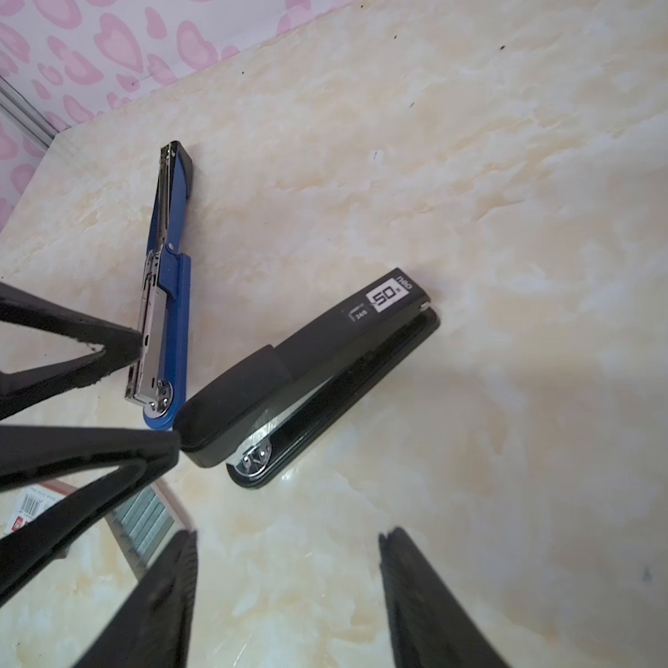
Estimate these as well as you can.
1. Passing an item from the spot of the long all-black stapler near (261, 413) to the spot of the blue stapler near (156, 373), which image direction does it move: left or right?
Left
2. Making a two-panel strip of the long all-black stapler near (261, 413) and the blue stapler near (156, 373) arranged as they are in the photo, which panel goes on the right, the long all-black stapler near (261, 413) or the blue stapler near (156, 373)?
The long all-black stapler
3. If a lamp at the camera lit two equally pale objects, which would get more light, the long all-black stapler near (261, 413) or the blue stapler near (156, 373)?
The long all-black stapler
